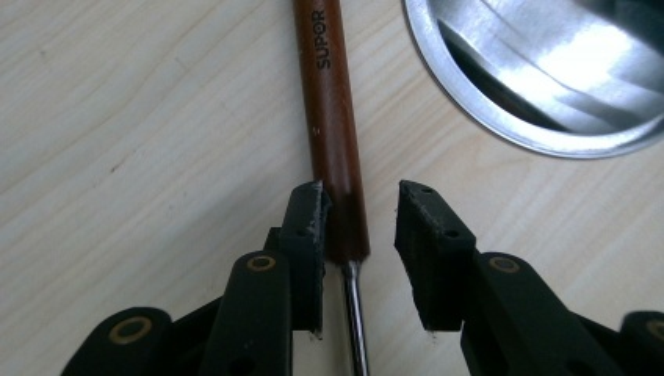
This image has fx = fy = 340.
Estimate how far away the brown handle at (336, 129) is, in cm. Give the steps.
True size ≈ 1.7 cm
Endpoints: (309, 133), (354, 127)
Size in the image = √((354 − 309)² + (133 − 127)²) = 45 px
Depth = focal length × true size ÷ size in the image = 340 × 1.7 ÷ 45 = 12.8 cm
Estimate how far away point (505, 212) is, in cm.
13.9
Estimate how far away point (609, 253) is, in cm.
14.0
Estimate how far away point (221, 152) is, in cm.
13.2
